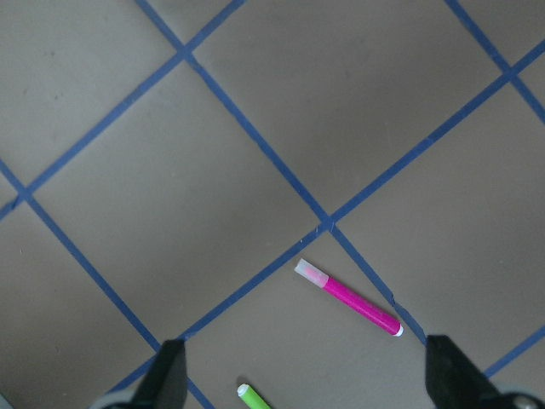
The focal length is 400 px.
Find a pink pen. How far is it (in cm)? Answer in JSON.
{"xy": [305, 268], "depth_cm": 42.5}
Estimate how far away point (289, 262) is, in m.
0.433
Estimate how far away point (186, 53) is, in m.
0.418
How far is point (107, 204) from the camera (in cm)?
43.9
